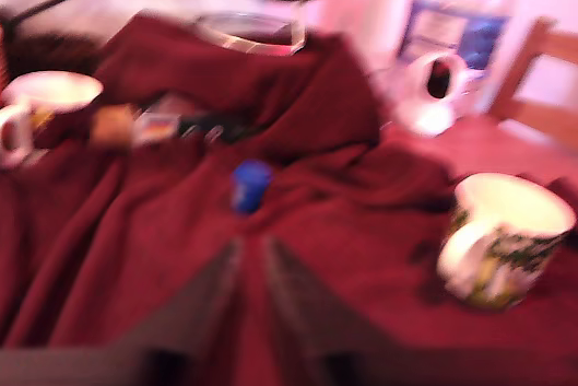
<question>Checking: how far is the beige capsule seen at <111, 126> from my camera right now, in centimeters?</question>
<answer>51.3 cm</answer>
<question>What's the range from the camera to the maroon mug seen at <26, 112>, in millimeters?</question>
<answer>445 mm</answer>
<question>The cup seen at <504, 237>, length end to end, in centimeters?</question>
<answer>11.9 cm</answer>
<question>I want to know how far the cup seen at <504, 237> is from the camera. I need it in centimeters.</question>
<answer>37.4 cm</answer>
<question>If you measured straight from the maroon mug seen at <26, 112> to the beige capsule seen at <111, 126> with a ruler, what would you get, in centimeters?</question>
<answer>9.1 cm</answer>
